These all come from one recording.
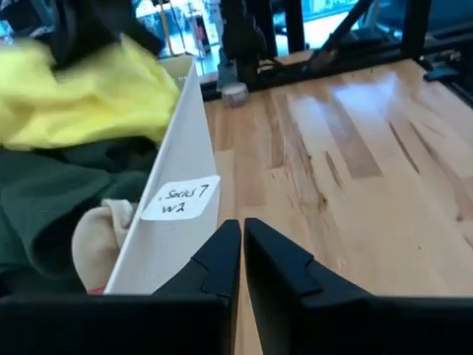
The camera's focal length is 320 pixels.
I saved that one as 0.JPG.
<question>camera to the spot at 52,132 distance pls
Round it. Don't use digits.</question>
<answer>Twenty-seven centimetres.</answer>
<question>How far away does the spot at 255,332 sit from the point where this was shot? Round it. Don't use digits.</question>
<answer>Thirty-five centimetres.</answer>
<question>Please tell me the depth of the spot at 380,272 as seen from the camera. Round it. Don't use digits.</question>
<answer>Thirty-eight centimetres.</answer>
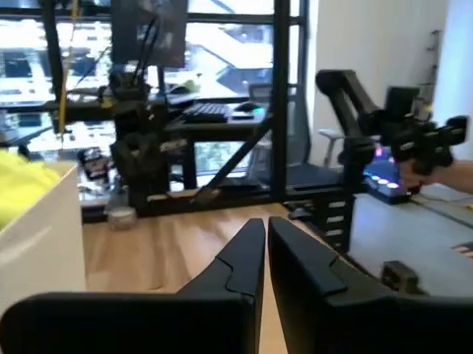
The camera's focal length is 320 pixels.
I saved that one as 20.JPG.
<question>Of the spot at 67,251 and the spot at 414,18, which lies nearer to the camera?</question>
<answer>The spot at 67,251.</answer>
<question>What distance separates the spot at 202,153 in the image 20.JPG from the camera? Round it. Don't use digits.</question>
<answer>One hundred ten centimetres.</answer>
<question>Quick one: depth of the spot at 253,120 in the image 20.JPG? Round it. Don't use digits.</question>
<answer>One hundred thirteen centimetres.</answer>
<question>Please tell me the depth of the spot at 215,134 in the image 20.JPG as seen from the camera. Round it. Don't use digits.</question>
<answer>One hundred seven centimetres.</answer>
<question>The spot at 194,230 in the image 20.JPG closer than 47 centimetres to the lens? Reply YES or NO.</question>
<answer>NO.</answer>
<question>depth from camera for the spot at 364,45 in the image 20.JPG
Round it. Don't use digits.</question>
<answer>Three hundred twelve centimetres.</answer>
